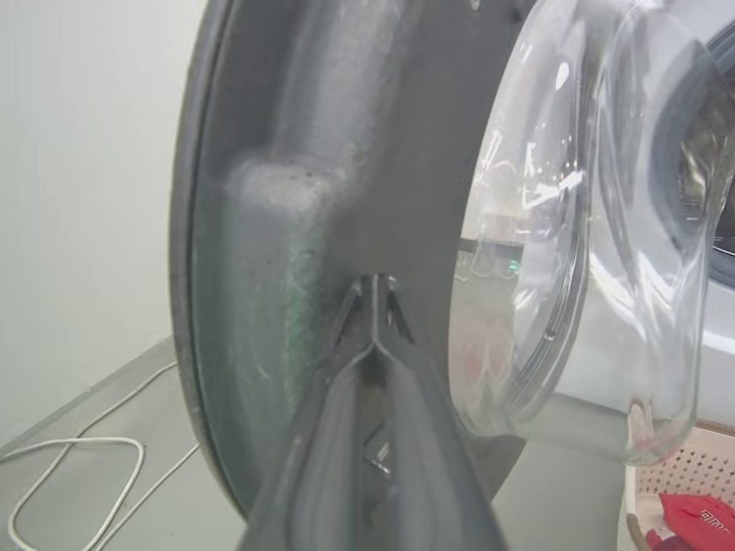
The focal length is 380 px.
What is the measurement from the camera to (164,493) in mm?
655

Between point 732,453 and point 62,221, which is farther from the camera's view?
point 62,221

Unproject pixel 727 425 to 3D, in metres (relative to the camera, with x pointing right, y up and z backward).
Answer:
(0.508, -0.213, -0.497)

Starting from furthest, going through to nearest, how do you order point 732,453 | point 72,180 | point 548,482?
point 72,180
point 548,482
point 732,453

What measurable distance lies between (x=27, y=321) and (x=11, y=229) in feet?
0.638

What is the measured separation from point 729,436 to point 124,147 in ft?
3.596

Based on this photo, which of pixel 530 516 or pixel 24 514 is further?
pixel 24 514

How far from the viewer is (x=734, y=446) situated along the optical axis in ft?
1.492

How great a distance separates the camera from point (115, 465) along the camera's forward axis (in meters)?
0.723

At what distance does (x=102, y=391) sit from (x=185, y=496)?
1.433 ft

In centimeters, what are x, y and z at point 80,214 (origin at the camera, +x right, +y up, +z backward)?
(-56.9, 12.1, -75.1)

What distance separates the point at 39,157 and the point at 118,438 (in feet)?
1.848

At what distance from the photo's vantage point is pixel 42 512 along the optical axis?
0.653m

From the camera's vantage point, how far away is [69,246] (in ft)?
2.510

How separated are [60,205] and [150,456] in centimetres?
51.1

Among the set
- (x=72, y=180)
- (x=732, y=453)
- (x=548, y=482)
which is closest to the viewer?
(x=732, y=453)

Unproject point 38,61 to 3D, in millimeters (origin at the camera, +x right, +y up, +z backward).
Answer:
(-557, 362, -619)

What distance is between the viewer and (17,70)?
2.005 feet

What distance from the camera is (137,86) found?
710 millimetres

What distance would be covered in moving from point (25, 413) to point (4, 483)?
14.3 cm

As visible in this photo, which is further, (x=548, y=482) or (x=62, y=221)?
(x=62, y=221)

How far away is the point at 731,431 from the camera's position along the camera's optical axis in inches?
17.83

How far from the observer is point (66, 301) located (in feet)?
2.637
